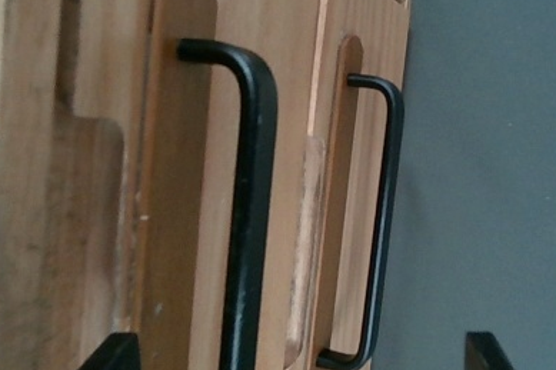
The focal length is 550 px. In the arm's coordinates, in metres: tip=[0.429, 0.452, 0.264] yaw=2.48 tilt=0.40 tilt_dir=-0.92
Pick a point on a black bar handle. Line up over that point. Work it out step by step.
Black bar handle: pixel (335, 360)
Where the gripper would land: (463, 211)
Offset right in the picture ≈ -0.052 m
Offset up in the picture ≈ -0.070 m
Picture right, in the arm's axes = (cos(yaw), sin(yaw)) = (cos(2.48), sin(2.48)) = (-0.789, 0.614)
Picture up, in the arm's axes = (-sin(yaw), cos(yaw)) = (-0.614, -0.789)
Move = offset right × picture right + offset up × picture up = -0.052 × (-0.789, 0.614) + (-0.070) × (-0.614, -0.789) = (0.084, 0.023) m
Goal = tip + move = (0.429, 0.452) + (0.084, 0.023) = (0.513, 0.475) m
Distance to move = √(0.084² + 0.023²) = 0.087 m
Lined up already (within 0.02 m)? 0.087 ≥ 0.02, so no
